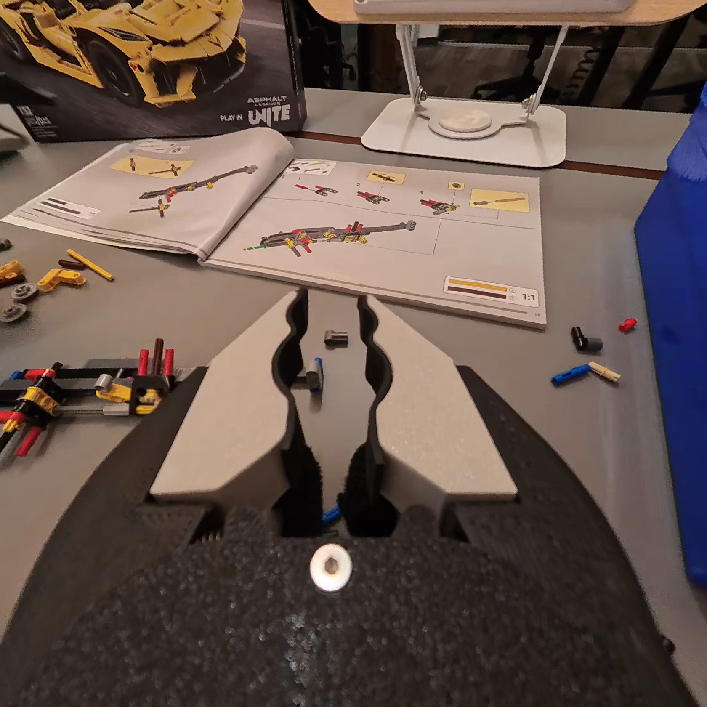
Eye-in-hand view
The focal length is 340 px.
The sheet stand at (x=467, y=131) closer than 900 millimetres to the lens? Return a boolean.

true

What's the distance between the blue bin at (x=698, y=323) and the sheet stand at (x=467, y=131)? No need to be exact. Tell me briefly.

329 millimetres

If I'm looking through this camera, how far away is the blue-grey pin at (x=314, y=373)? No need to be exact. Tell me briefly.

Looks like 193 millimetres.

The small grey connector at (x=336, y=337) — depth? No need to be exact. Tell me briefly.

I'd estimate 225 millimetres.

